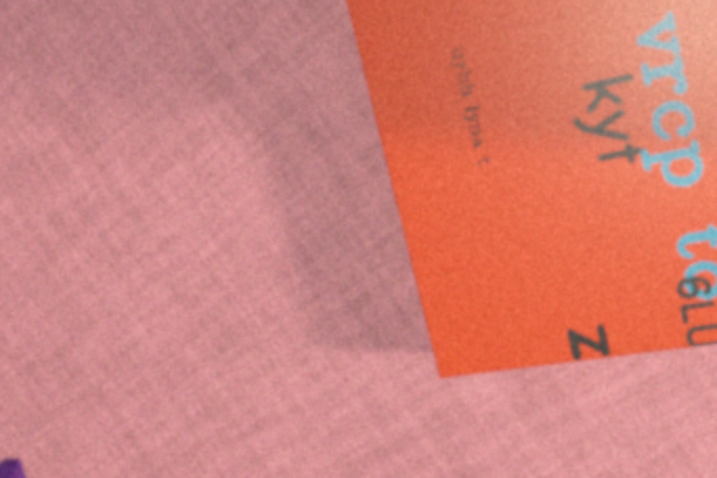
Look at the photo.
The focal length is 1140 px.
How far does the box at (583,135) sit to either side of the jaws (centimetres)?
5.6 centimetres right

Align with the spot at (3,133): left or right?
left

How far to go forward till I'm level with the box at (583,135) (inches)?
5.8 inches

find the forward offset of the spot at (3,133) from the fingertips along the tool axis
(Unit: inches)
8.8 inches

